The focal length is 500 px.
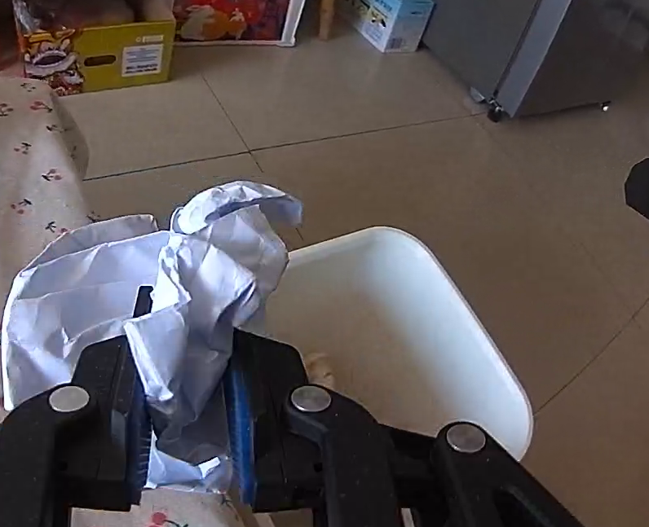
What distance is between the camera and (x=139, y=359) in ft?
0.272

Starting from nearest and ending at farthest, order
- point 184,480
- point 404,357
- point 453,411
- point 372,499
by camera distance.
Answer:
point 372,499
point 184,480
point 453,411
point 404,357

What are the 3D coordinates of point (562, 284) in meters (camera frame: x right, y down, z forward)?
(0.460, 0.056, 0.885)

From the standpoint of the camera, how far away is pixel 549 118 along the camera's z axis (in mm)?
1275

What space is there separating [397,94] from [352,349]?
2.466 ft

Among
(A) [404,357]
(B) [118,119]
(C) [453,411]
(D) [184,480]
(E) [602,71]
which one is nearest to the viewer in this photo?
(D) [184,480]

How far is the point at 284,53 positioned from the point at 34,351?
107.0 centimetres

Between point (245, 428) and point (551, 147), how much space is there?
128.8 centimetres

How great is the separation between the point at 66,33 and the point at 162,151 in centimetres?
26.1

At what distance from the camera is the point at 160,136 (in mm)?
782

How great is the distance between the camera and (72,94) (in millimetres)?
773

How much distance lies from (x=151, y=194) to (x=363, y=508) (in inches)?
27.99

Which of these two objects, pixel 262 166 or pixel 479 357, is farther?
pixel 262 166

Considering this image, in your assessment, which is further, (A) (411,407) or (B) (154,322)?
(A) (411,407)

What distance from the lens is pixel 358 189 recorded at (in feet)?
2.816

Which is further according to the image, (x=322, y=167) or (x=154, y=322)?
(x=322, y=167)

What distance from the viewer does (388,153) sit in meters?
0.946

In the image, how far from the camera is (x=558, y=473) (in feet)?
2.124

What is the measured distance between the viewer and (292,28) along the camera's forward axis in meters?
1.045

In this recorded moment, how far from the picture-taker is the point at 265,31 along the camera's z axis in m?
1.027

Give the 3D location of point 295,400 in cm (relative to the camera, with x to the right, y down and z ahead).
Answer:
(-0.4, 2.3, 8.2)

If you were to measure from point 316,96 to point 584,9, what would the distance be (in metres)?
0.663

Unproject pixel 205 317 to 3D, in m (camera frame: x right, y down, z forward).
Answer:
(-0.021, 0.010, 0.089)
